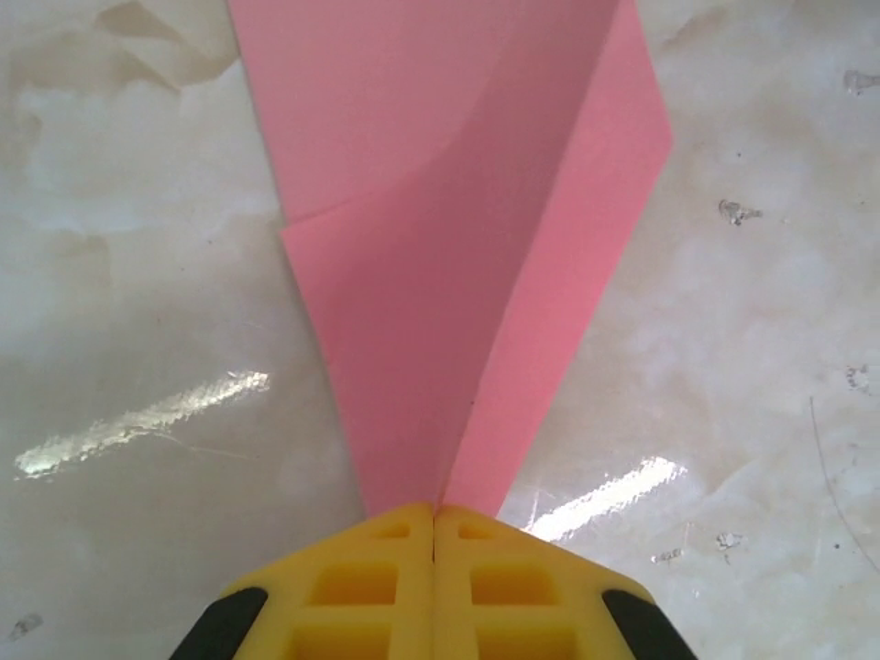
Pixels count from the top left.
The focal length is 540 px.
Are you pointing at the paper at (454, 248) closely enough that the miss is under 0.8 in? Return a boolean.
False
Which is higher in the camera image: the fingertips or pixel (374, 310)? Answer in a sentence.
In the camera image, pixel (374, 310) appears higher than the fingertips.
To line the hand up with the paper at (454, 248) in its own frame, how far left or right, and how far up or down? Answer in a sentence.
In the gripper's own frame, pointing the fingers straight at the paper at (454, 248) calls for a shift of 0.2 in to the right and 1.4 in up.
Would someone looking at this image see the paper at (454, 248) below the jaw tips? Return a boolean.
False.
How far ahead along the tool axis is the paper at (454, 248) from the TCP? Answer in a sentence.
The approach-axis offset between the TCP and the paper at (454, 248) is 1.9 in.
